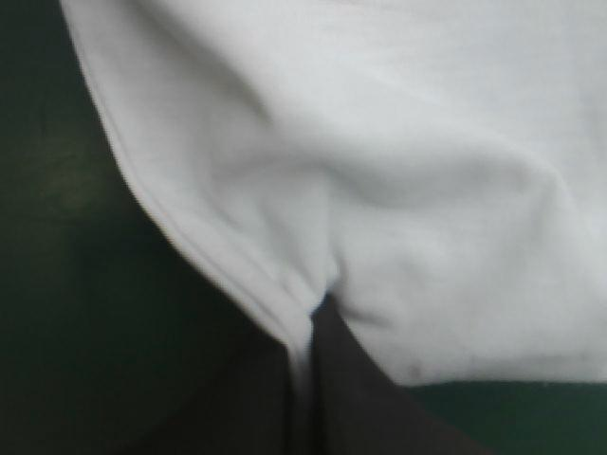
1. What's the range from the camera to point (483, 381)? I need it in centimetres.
About 12.4cm from the camera.
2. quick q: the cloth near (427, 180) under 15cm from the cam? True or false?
true
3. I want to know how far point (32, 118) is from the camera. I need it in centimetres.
9.7cm, roughly.
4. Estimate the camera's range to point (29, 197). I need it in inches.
I'd estimate 4.0in.
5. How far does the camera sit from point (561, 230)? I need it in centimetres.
I'd estimate 11.3cm.
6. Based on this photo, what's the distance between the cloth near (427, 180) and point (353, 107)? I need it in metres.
0.024m
